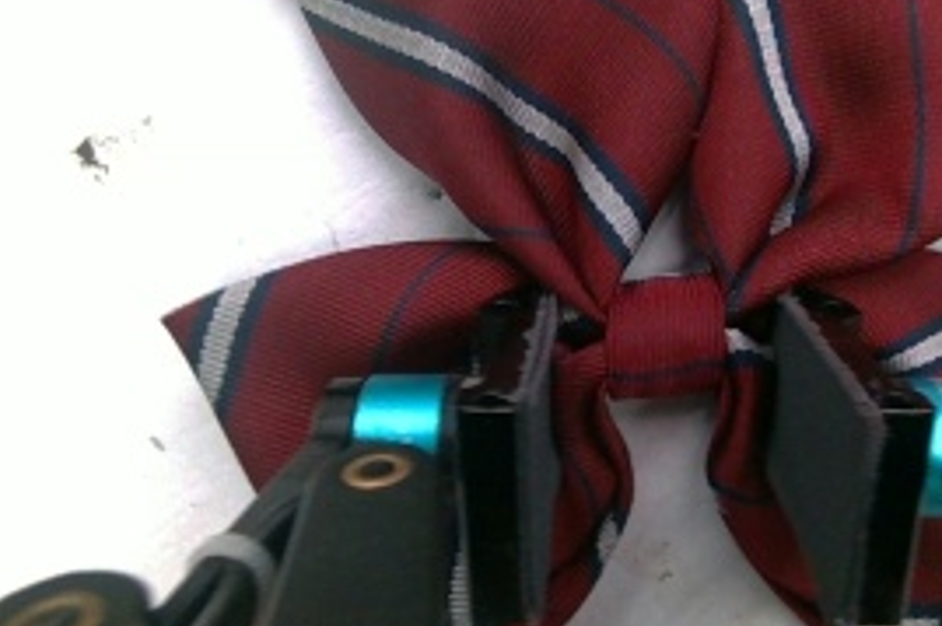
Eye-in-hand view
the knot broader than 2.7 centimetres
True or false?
False
